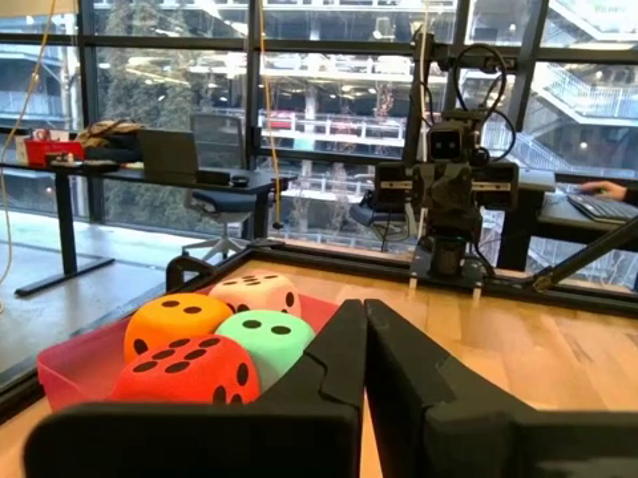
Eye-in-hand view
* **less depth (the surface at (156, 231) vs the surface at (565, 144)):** The surface at (565, 144).
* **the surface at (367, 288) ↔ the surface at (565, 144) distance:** 215 centimetres.
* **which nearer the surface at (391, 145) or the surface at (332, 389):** The surface at (332, 389).
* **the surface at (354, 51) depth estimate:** 251 centimetres.
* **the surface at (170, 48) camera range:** 282 centimetres.
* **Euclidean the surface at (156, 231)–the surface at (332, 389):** 339 centimetres.
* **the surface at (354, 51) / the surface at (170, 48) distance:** 123 centimetres.
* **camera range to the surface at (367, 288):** 68 centimetres.
